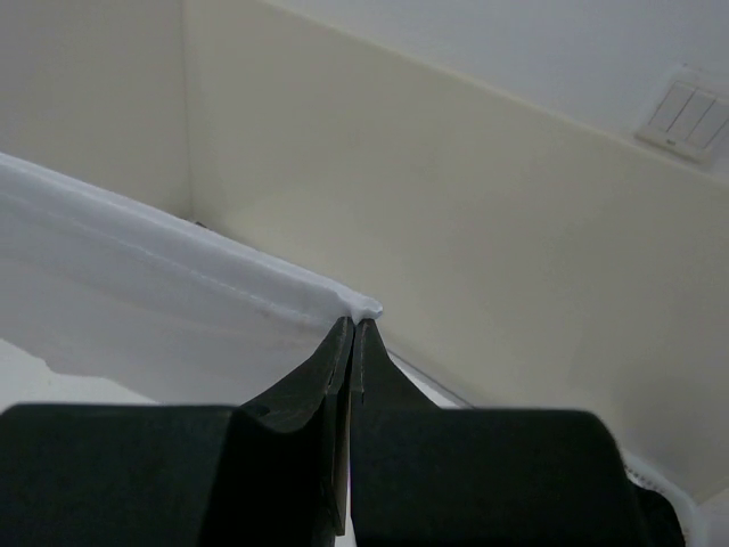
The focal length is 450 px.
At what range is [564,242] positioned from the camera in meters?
0.627

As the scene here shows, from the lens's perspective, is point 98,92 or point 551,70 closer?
point 551,70

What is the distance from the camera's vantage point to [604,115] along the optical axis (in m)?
0.550

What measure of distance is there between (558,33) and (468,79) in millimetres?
120

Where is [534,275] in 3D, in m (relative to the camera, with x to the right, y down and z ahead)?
(0.243, 0.007, 0.677)

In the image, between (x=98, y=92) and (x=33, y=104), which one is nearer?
(x=33, y=104)

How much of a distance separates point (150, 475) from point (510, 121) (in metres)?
0.629

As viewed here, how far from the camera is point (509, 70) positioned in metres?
0.587

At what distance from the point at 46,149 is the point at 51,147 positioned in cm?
1.0

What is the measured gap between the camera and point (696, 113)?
496mm

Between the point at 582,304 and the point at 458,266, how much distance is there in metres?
0.199

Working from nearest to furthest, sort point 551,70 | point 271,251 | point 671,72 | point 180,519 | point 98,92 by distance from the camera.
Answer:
1. point 180,519
2. point 671,72
3. point 551,70
4. point 98,92
5. point 271,251

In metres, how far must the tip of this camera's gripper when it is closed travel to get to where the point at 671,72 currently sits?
0.536

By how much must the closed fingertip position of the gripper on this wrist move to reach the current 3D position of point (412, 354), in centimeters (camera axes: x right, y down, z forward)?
(8.5, 15.5, 77.2)

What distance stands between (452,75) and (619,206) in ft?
0.915

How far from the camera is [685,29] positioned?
1.538 ft

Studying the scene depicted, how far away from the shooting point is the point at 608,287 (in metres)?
0.621

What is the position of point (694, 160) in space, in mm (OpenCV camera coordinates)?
(376, -130, 520)

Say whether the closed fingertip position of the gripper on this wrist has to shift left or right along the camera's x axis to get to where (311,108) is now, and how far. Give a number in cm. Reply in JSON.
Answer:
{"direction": "left", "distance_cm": 10.2}

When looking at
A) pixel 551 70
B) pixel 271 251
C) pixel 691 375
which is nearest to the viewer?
pixel 551 70

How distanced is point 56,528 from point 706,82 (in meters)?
0.629

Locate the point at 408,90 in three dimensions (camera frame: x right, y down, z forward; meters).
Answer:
(0.049, -0.262, 0.650)

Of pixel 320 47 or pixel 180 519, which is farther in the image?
pixel 320 47

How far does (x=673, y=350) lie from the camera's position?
61.2 centimetres

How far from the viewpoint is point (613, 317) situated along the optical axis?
2.098ft

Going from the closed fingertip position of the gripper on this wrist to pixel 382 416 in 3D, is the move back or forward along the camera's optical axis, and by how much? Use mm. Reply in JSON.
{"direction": "back", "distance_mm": 115}

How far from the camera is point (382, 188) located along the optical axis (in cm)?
76.1
